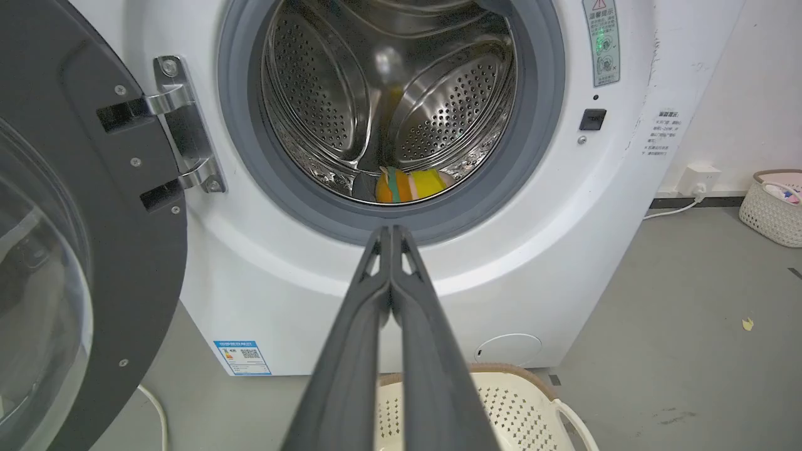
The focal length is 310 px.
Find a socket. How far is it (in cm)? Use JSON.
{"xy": [700, 173], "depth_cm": 90.7}
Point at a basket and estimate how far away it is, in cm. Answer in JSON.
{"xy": [524, 408], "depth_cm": 44.2}
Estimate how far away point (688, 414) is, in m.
0.506
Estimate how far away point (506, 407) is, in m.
0.463
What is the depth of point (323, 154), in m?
0.479
